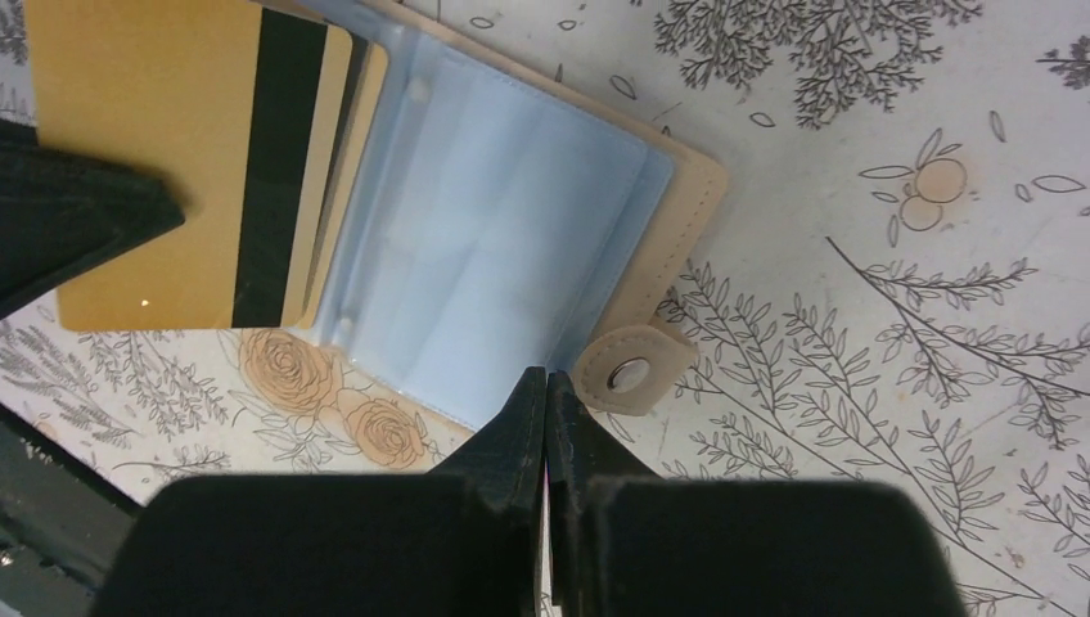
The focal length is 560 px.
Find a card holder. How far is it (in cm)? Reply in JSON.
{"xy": [531, 206], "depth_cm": 13.9}
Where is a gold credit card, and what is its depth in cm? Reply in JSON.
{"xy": [206, 90], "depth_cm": 11.8}
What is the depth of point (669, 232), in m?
0.14
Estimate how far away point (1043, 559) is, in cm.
14.5
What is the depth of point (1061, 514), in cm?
14.0
